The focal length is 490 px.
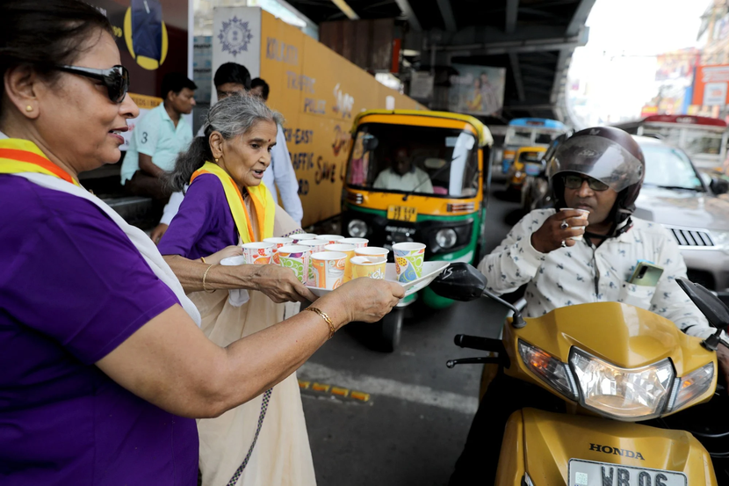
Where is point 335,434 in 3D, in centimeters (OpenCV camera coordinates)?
(-19, 127, 324)

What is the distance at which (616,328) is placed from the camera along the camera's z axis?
5.29 ft

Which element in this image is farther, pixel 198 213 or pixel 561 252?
pixel 561 252

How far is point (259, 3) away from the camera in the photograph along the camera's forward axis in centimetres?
1482

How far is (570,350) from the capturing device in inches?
63.4

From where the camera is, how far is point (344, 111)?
1070cm

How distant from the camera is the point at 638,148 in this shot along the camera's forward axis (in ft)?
7.83

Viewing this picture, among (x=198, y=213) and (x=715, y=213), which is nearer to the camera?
(x=198, y=213)

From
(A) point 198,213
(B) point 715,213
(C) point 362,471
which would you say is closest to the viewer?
(A) point 198,213

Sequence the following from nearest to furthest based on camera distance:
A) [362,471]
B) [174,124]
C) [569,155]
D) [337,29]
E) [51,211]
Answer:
[51,211] → [569,155] → [362,471] → [174,124] → [337,29]

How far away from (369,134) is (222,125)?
12.7 feet

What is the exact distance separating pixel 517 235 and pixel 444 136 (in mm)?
3359

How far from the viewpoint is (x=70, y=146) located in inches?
38.1

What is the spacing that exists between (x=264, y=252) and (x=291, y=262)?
0.16m

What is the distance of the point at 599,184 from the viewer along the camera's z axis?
7.49 ft

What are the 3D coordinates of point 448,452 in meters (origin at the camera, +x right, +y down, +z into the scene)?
(0.53, 1.33, 3.10)

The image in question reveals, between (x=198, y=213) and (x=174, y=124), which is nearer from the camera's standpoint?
(x=198, y=213)

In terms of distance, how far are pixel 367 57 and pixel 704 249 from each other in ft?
40.5

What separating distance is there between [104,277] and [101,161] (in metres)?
0.35

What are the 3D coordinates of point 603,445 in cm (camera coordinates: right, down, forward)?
(76, 64, 155)

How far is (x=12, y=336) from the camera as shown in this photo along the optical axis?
832 mm

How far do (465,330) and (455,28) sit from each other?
57.1 feet

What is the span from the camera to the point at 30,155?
34.5 inches
